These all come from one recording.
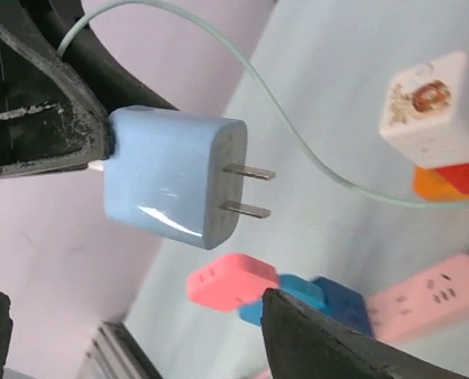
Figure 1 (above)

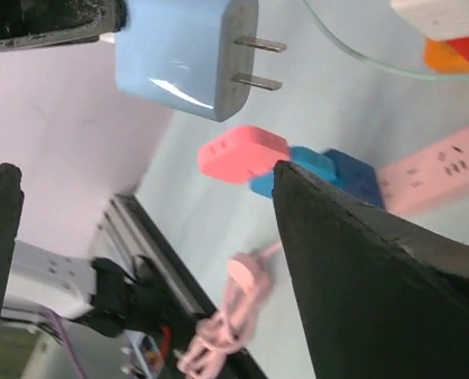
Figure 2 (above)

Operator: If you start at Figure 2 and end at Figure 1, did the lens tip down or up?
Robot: up
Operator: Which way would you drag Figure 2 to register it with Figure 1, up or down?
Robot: down
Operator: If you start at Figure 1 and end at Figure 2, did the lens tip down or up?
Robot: down
